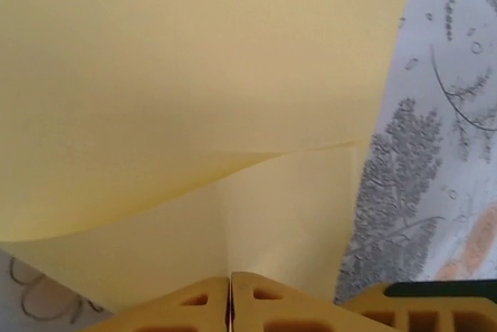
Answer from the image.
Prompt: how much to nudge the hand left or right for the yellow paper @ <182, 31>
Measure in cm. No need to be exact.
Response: Left: 1 centimeter

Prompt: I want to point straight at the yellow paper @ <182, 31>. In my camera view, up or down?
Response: Up

